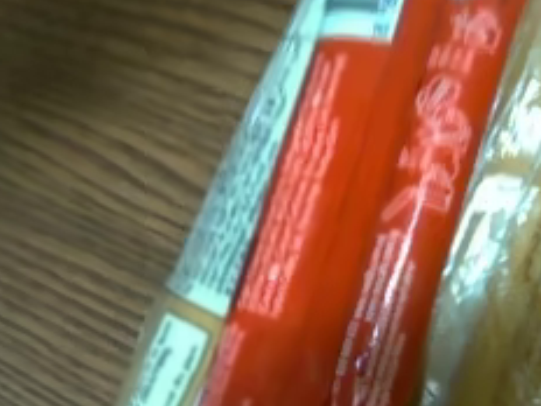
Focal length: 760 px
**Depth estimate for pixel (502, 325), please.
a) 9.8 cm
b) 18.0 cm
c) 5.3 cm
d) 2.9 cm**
a

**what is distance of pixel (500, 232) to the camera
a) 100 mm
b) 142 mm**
a

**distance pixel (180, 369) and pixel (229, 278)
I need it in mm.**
16 mm

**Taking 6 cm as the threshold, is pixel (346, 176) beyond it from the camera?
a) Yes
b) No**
a

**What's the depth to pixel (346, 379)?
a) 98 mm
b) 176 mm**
a

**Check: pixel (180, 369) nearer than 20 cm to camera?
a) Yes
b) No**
a

